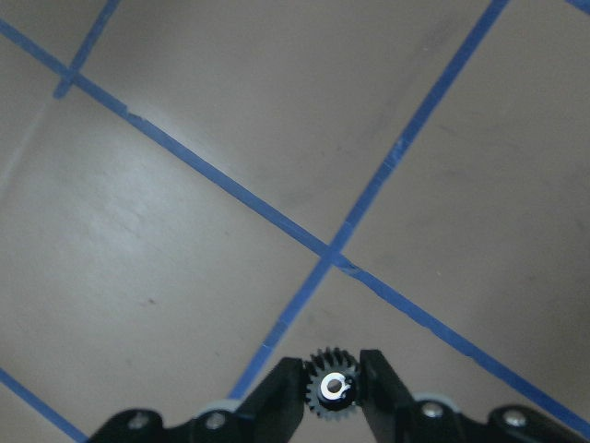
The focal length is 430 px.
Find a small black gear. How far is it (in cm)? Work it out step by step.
Position in the image: (333, 369)
Edges: (331, 351), (331, 418)
Apparent size = 418 - 351 = 67 px
Physical size ~ 2.2 cm
Distance = focal length * physical size / apparent size = 430 * 2.2 / 67 = 14.1 cm
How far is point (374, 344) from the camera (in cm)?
31.6
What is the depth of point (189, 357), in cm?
33.5
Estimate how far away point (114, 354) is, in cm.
34.4
